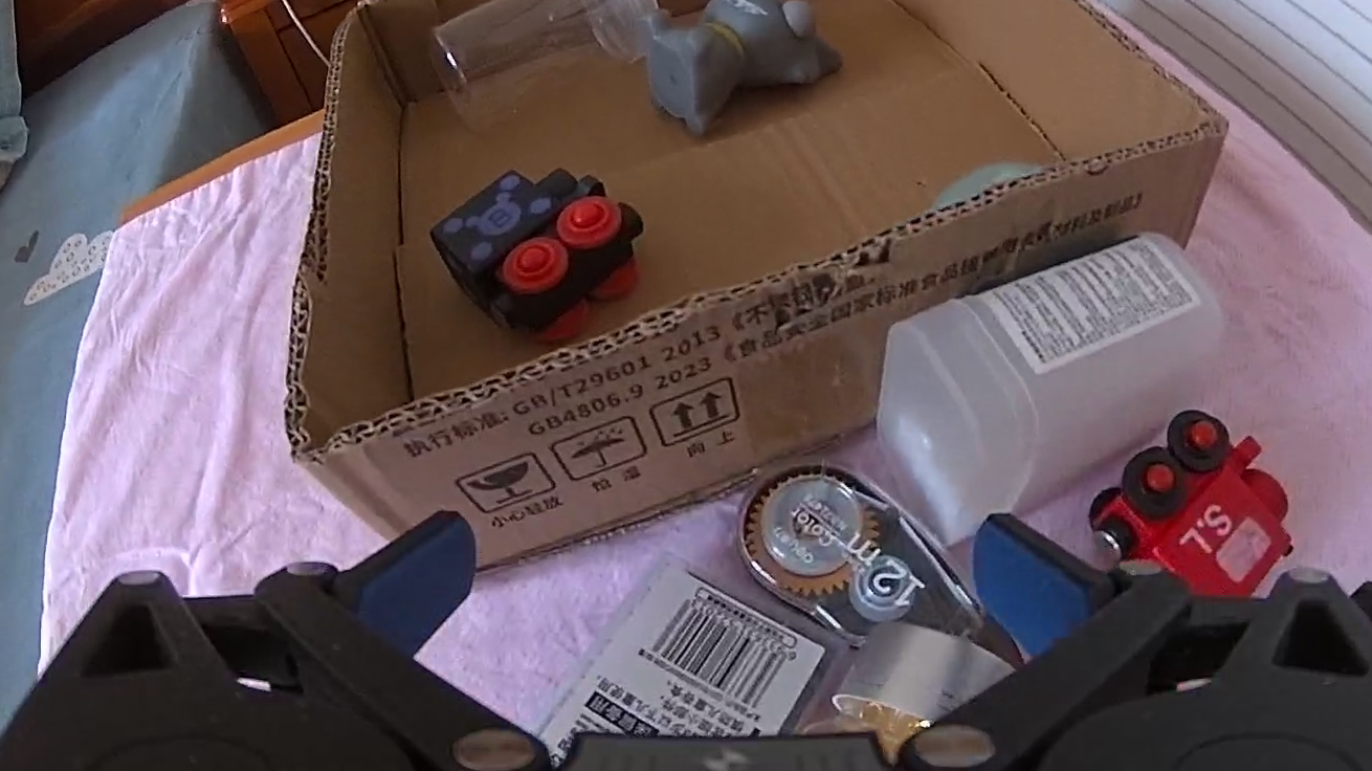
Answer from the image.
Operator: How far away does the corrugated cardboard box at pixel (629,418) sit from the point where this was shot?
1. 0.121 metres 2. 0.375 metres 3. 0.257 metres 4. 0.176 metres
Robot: 4
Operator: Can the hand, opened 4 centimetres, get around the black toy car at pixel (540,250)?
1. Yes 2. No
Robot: 2
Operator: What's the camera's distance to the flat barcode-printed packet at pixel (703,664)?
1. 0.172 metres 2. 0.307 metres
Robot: 1
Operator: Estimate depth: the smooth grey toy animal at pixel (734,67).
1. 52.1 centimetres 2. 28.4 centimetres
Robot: 2
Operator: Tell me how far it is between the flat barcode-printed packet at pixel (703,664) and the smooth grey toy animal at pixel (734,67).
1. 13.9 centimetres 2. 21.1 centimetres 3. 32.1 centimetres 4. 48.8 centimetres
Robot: 2
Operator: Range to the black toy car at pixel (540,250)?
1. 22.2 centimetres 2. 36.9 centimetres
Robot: 1
